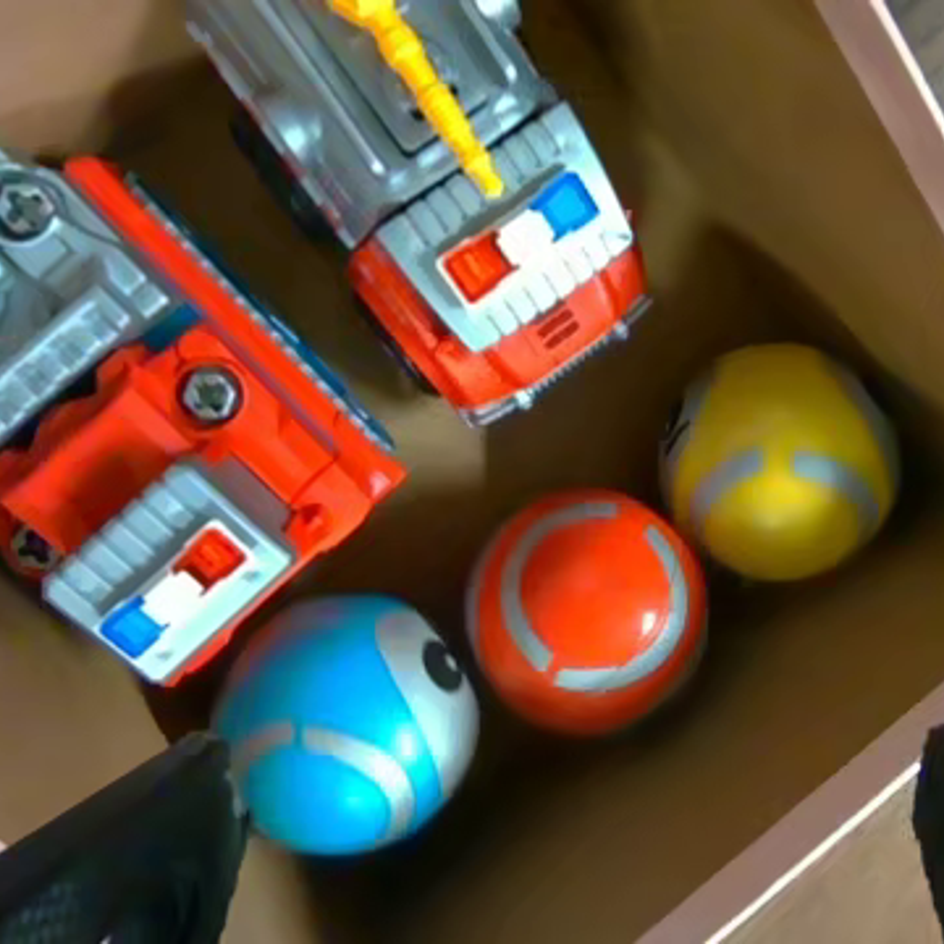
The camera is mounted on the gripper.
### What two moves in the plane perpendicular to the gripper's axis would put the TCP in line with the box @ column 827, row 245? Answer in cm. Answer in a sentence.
To line the gripper up with the box @ column 827, row 245 in its own frame, it should move 5.1 cm right and 3.6 cm up.

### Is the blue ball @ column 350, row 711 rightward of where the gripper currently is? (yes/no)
no

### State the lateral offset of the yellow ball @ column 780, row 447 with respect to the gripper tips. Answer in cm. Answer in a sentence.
I need to move sideways to line up with the yellow ball @ column 780, row 447, and the move is 4.2 cm right.

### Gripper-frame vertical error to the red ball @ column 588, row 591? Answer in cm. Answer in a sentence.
The gripper's vertical error to the red ball @ column 588, row 591, expressed in its own frame, is 3.1 cm down.

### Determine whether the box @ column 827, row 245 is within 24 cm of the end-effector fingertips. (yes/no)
yes

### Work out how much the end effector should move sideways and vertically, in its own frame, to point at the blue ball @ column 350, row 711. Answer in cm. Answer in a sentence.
Aligning the claw with the blue ball @ column 350, row 711 in gripper coordinates takes 4.8 cm left and 4.7 cm down.

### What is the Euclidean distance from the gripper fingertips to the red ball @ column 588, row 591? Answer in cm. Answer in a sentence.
The distance from the fingertips to the red ball @ column 588, row 591 is 8.9 cm.

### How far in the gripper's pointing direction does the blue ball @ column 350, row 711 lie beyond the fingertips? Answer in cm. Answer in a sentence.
To be level with the blue ball @ column 350, row 711, the gripper must still advance 6.3 cm.

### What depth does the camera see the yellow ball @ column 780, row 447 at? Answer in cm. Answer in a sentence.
The yellow ball @ column 780, row 447 lies at roughly 18.4 cm from the camera.

